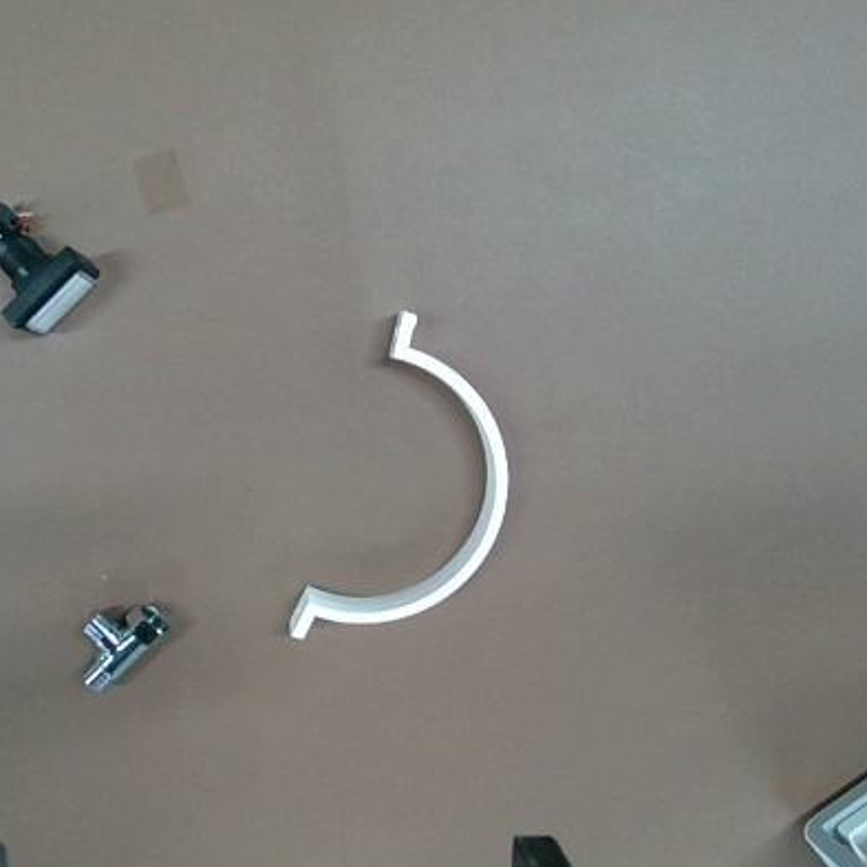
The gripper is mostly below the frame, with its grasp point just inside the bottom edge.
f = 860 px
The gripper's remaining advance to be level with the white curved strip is 0.34 m.
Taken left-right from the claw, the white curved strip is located 0.01 m to the right.
